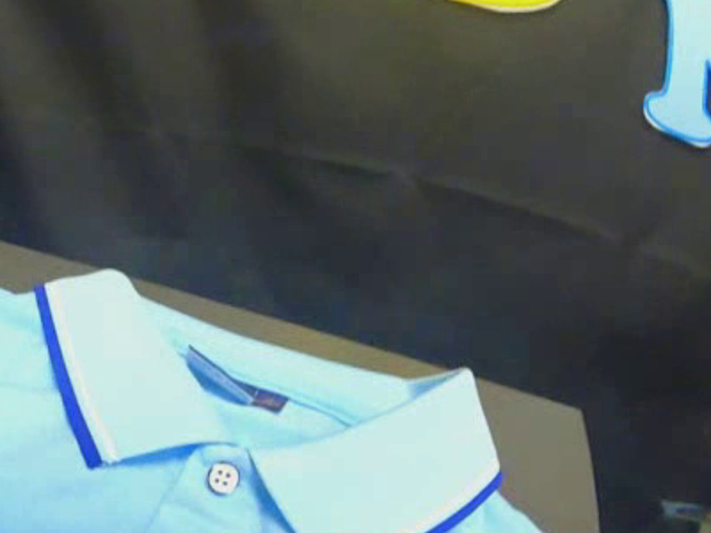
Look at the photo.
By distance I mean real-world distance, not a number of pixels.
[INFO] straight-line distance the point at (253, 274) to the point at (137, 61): 36.9 cm
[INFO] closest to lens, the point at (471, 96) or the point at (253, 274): the point at (471, 96)
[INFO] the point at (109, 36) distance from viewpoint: 62.5 cm
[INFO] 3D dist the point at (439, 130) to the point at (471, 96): 6.8 cm
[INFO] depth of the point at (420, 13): 66.8 cm
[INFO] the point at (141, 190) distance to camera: 73.7 cm
